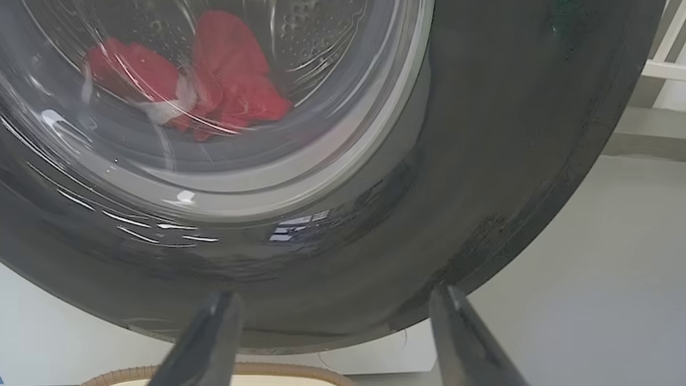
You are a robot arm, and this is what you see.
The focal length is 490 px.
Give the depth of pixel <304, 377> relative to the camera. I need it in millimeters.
The depth is 468 millimeters.
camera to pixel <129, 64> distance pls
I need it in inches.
Pixel <129, 64> sits about 17.6 inches away.
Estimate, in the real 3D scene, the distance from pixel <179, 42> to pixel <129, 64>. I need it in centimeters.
They're about 5.1 centimeters apart.
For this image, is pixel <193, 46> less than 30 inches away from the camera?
yes
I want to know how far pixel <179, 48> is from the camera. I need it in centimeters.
Pixel <179, 48> sits about 46.5 centimeters away.
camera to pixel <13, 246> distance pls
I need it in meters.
Pixel <13, 246> sits about 0.374 meters away.
